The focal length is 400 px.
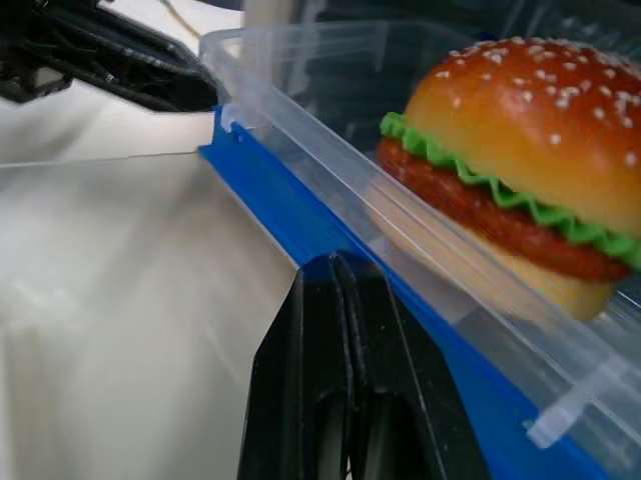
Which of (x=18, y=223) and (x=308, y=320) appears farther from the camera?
(x=18, y=223)

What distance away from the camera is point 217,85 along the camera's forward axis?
0.526 ft

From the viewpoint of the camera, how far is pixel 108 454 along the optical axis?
137 millimetres

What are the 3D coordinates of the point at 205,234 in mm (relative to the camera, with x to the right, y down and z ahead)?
(-63, -3, 229)

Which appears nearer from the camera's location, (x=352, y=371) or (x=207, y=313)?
(x=352, y=371)

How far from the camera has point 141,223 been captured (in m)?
0.23

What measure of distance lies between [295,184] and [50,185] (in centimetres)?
17.2

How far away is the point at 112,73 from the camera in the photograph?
0.482 ft

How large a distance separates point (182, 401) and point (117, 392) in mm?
25

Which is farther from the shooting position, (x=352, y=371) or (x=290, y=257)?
(x=290, y=257)

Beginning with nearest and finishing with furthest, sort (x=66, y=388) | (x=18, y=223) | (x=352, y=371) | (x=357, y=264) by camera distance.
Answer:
(x=352, y=371), (x=357, y=264), (x=66, y=388), (x=18, y=223)

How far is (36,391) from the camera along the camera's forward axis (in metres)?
0.15

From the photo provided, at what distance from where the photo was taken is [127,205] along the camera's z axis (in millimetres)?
235

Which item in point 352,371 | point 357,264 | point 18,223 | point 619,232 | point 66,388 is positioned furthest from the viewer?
point 18,223

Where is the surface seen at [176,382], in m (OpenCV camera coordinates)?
(-0.058, 0.060, 0.165)

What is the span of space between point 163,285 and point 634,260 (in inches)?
7.56

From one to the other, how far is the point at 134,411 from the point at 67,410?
2.4 cm

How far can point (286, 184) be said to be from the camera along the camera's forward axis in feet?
0.50

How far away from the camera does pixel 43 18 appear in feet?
0.43

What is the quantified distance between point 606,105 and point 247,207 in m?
0.12

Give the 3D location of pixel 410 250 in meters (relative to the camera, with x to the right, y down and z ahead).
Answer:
(0.028, 0.003, 0.118)

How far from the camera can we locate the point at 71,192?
0.766 ft

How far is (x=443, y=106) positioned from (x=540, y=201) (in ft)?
0.14
